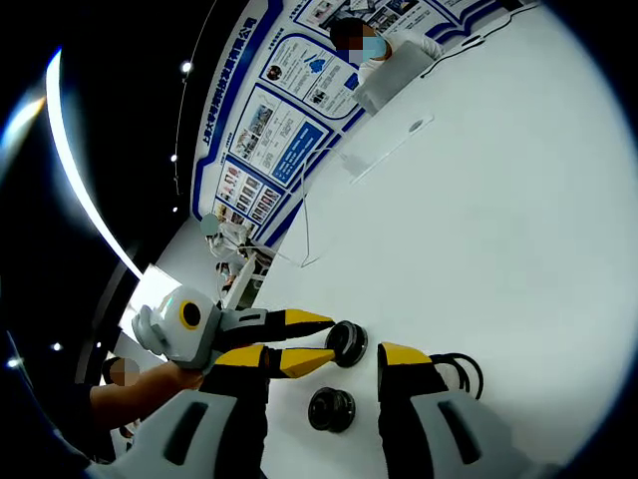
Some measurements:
Input: How far off is the surface at (342, 287) from whoever took this picture? No need to be exact.
Output: 0.3 meters
Input: Tell me how far into the scene the surface at (316, 167) sits, measured from the camera. No need to be exact.
Output: 2.5 meters
Input: i need the depth for the surface at (266, 237)
No need to be exact.
Output: 4.0 meters
Input: More than 7.2 meters between the camera and the surface at (221, 209)?
Output: nope
Input: what is distance of the surface at (291, 146) to the camera
No need to be exact.
Output: 2.3 meters
Input: Do you think the surface at (210, 357) or the surface at (456, 302) is closer to the camera?
Output: the surface at (456, 302)
Input: distance the surface at (210, 357) and the surface at (316, 167)
No need to be exact.
Output: 2.6 meters
